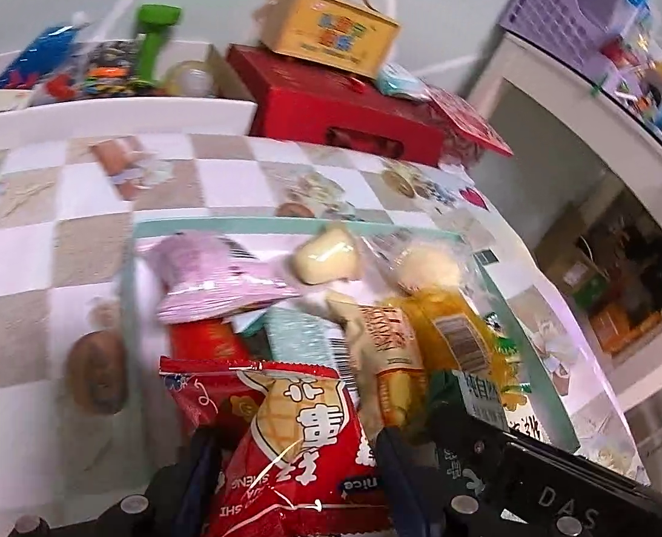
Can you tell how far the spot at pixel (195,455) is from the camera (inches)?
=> 3.3
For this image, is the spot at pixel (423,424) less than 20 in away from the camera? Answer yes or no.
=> yes
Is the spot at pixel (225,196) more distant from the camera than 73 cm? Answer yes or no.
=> no
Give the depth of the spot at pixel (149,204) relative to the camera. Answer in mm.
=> 265
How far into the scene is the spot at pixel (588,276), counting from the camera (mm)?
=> 1451
